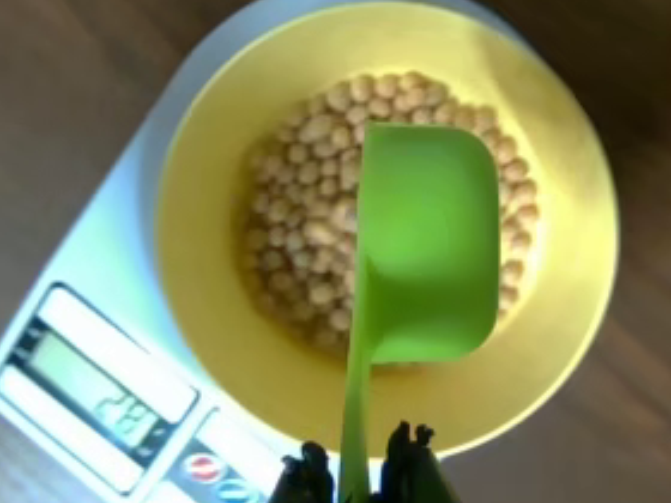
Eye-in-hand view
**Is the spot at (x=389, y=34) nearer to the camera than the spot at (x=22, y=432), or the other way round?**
The spot at (x=389, y=34).

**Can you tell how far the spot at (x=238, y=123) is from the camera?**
22.0 centimeters.

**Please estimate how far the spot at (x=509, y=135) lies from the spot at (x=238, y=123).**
8.0 centimeters.

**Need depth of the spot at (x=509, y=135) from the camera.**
23.0 centimeters.

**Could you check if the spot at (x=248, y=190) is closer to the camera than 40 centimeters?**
Yes.

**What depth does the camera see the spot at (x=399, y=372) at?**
24.0 centimeters.

